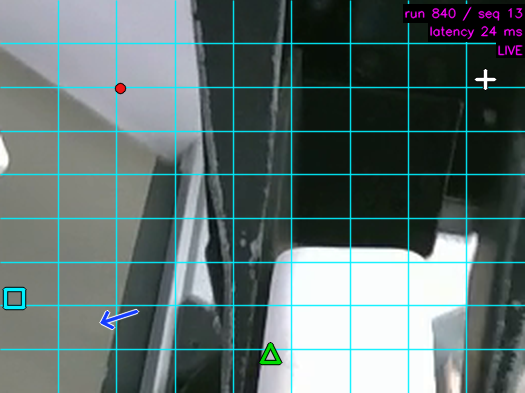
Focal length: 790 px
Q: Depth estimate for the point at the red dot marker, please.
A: Roughly 782 millimetres
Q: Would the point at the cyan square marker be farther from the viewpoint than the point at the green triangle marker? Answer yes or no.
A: Yes
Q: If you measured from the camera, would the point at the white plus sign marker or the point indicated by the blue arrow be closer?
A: The point at the white plus sign marker
